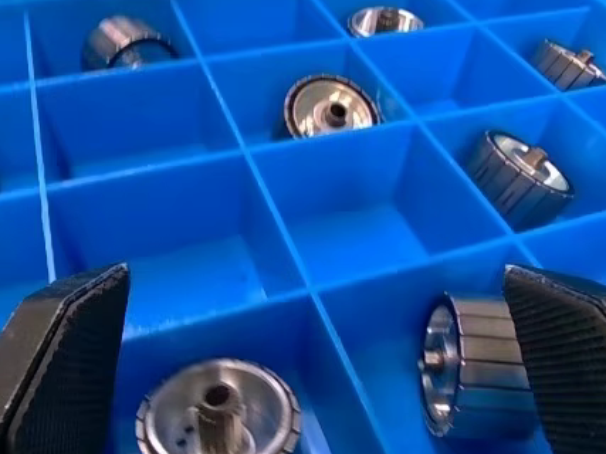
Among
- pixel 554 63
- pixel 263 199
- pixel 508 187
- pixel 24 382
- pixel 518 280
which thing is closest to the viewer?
pixel 24 382

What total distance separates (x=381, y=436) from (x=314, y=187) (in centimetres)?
8.5

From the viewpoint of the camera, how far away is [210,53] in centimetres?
22.1

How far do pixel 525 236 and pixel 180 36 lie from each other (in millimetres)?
134

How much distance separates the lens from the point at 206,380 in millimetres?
120

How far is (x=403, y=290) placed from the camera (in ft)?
0.45

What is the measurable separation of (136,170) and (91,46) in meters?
0.07

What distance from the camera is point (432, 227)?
0.18 metres

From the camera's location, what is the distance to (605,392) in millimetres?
77

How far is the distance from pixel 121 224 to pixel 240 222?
0.04 meters

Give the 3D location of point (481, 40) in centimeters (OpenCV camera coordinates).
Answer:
(6.7, -7.1, 21.8)

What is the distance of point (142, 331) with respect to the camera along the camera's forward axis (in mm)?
114

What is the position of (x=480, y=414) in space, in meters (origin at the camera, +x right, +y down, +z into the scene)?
(0.038, 0.041, 0.124)

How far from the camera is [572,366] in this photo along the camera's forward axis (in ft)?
0.28

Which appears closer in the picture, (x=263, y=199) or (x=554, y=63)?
(x=263, y=199)

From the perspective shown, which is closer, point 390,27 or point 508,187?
point 508,187

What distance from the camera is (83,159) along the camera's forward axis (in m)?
0.18

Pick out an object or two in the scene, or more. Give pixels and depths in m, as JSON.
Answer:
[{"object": "roller", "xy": [219, 426], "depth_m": 0.110}]
